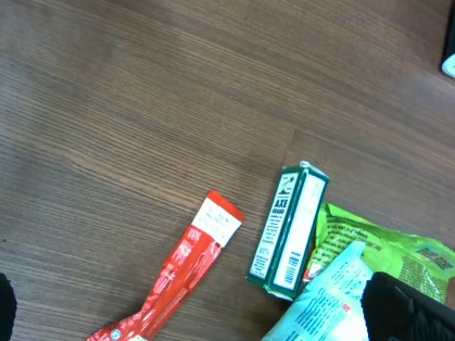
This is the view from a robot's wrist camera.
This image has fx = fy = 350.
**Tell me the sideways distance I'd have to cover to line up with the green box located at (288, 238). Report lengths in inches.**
2.8 right

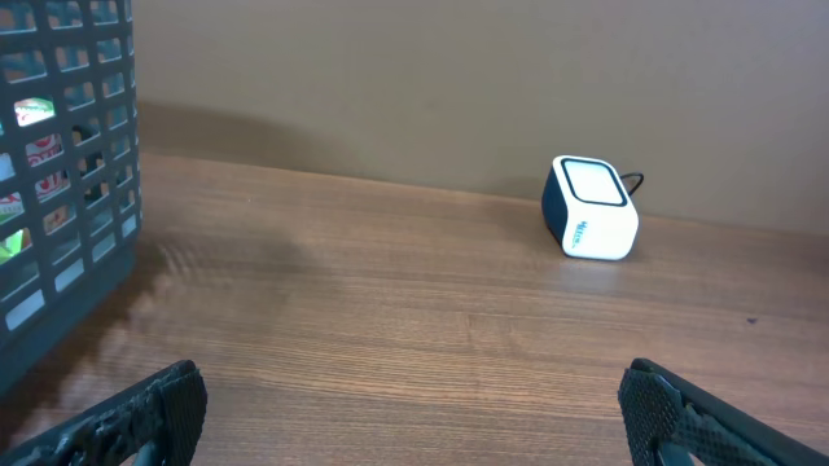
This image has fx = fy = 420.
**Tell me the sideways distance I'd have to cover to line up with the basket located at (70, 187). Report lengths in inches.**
8.6 left

